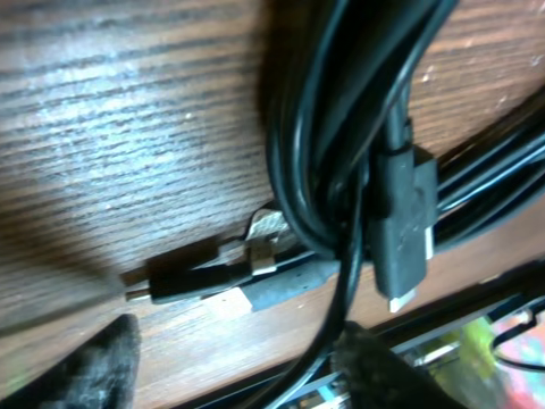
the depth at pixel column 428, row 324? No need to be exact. 31 cm
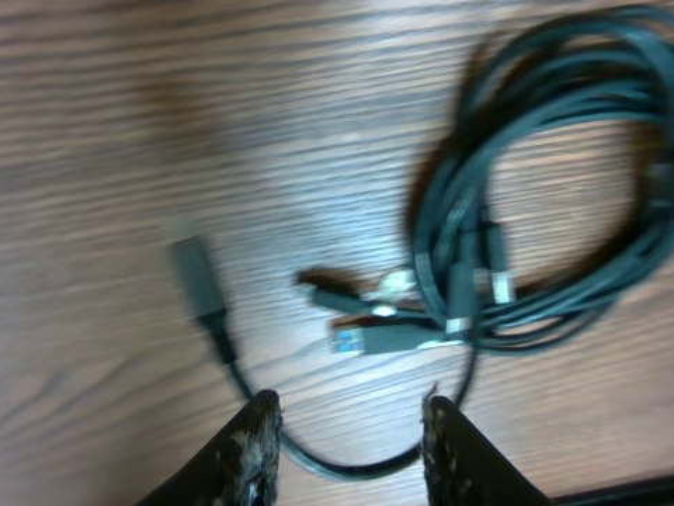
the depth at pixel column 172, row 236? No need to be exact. 17 cm
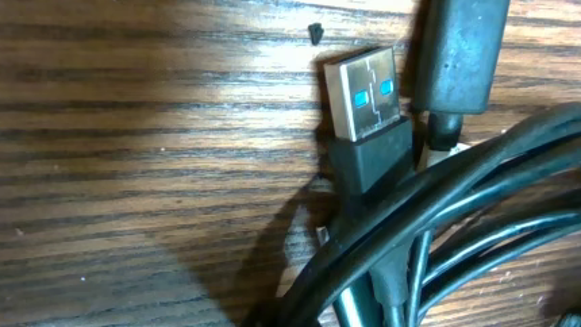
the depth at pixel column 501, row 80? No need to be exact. 9 cm
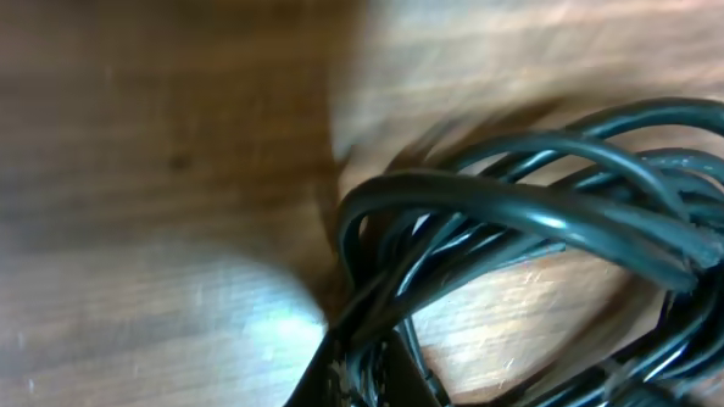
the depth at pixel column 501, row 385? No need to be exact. 13 cm
